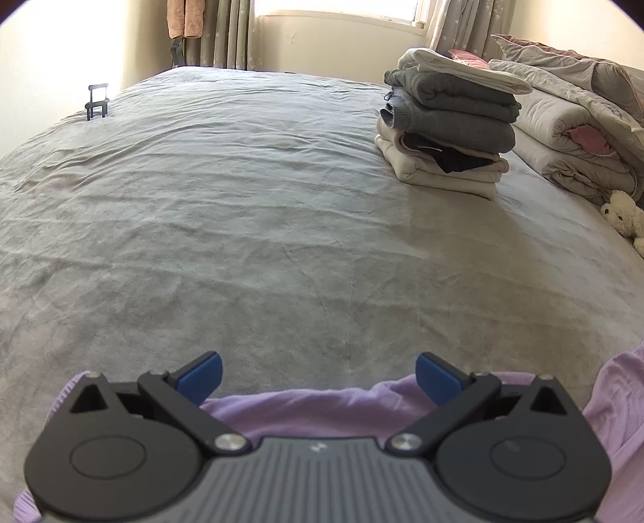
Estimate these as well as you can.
> Let me check the distance from the surface at (487, 206) to the surface at (368, 29). In metres, please. No need to be exact. Use a full sentence.
A string stretched from the surface at (487, 206) to the surface at (368, 29) would measure 2.21 metres.
> Which one is more in the foreground, the surface at (169, 415) or the surface at (403, 74)? Use a full sentence.
In the comparison between the surface at (169, 415) and the surface at (403, 74), the closer to the camera is the surface at (169, 415).
> Which is more close to camera, the surface at (129, 72) or the surface at (368, 29)? Use a full sentence.
In the depth comparison of the surface at (129, 72) and the surface at (368, 29), the closer one is the surface at (129, 72).
> In this image, which is closer: the surface at (487, 206) or the surface at (331, 370)? Use a full sentence.
The nearer to the camera, of the surface at (487, 206) and the surface at (331, 370), is the surface at (331, 370).
> Say the depth of the surface at (384, 52). In metres, please. No need to be exact. Tell me briefly.
The surface at (384, 52) is at a depth of 1.76 metres.
> How far apart are the surface at (384, 52) and the surface at (129, 72) in real space, point to point? In metres, please. No need to be exact. Use a full sentence.
As the crow flies, the surface at (384, 52) to the surface at (129, 72) is 1.90 metres.
